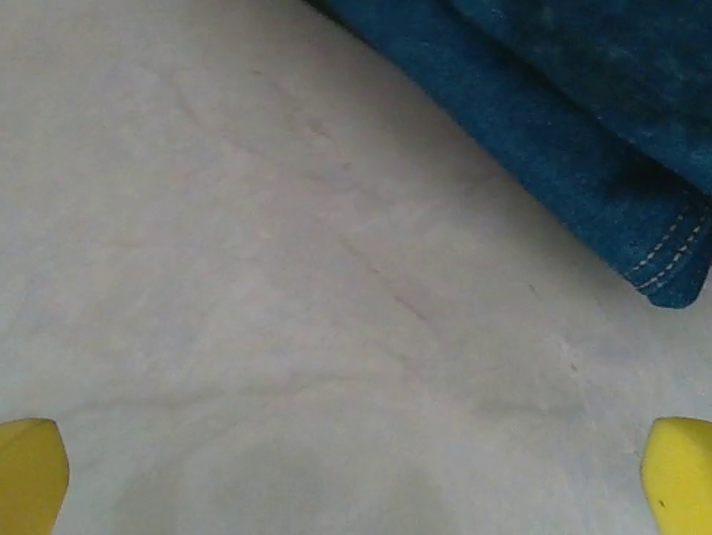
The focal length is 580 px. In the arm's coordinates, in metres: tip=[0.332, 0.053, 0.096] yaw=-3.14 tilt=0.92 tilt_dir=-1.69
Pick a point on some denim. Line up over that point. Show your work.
Denim: at (570, 40)
Spot straight below the gripper: (309, 477)
Gap right in the picture ~ 0.057 m
Gap up in the picture ~ 0.099 m
Picture right, in the arm's axes = (cos(yaw), sin(yaw)) = (cos(-3.14), sin(-3.14)) = (-1.000, -0.002)
Picture up, in the arm's axes = (-sin(yaw), cos(yaw)) = (0.002, -1.000)
Move = gap right * picture right + gap up * picture up = 0.057 * (-1.000, -0.002) + 0.099 * (0.002, -1.000) = (-0.057, -0.099) m
Goal = tip + move = (0.332, 0.053) + (-0.057, -0.099) = (0.275, -0.046) m
Distance to move = sqrt((-0.057)**2 + (-0.099)**2) = 0.114 m
Lined up already (within 0.02 m)? 0.114 >= 0.02, so no
